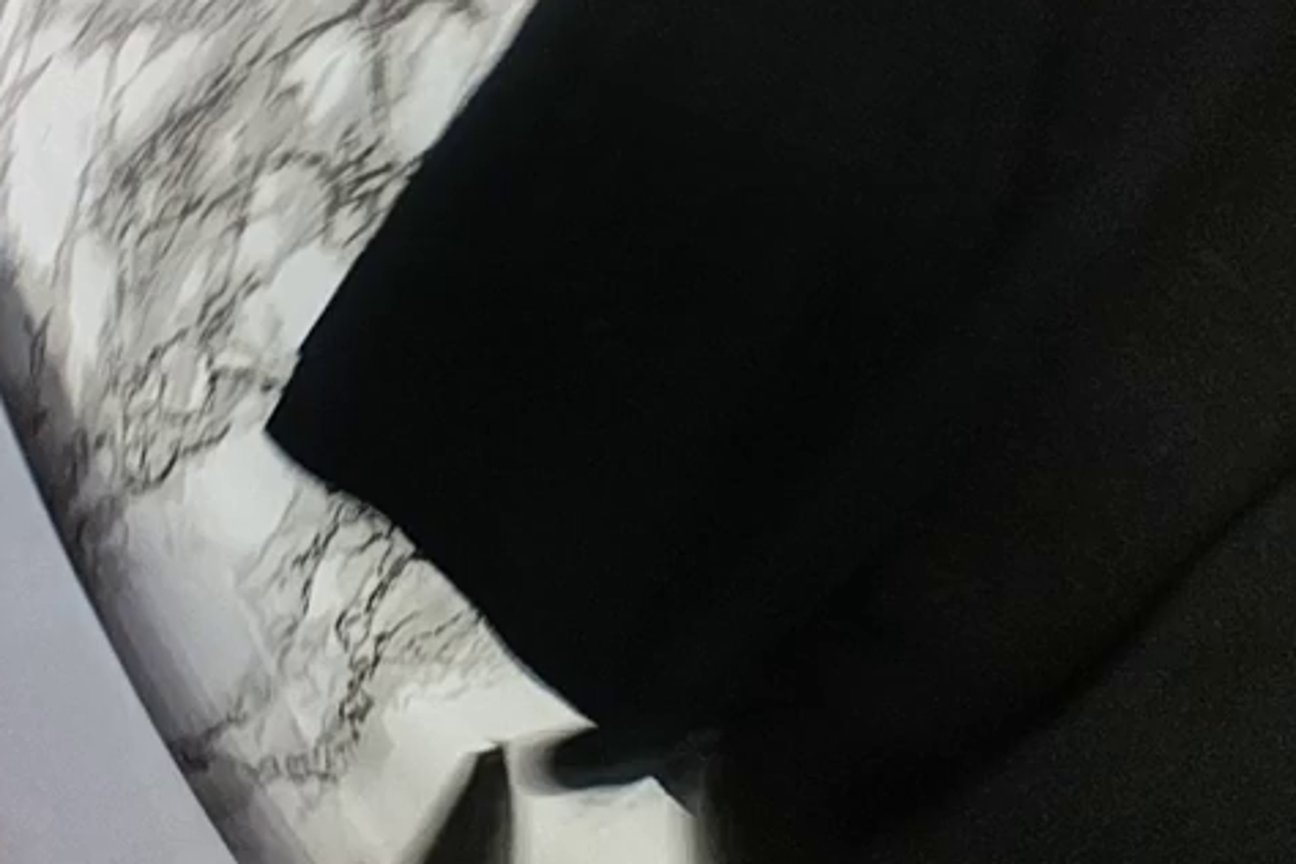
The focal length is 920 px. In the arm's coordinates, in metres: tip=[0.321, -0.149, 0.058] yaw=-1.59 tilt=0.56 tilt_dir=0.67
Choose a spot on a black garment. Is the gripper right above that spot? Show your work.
Black garment: pixel (895, 332)
Going straight down, the gripper lands at: (709, 656)
Offset right in the image: about 0.026 m
Offset up in the image: about 0.050 m
Image right, in the arm's axes = (cos(yaw), sin(yaw)) = (cos(-1.59), sin(-1.59)) = (-0.019, -1.000)
Image up, in the arm's axes = (-sin(yaw), cos(yaw)) = (1.000, -0.019)
Move = offset right * image right + offset up * image up = 0.026 * (-0.019, -1.000) + 0.050 * (1.000, -0.019) = (0.050, -0.027) m
New position = tip + move = (0.321, -0.149) + (0.050, -0.027) = (0.371, -0.176) m
Distance to move = sqrt(0.050^2 + (-0.027)^2) = 0.057 m
Lined up (within 0.02 m)? 0.057 >= 0.02, so no
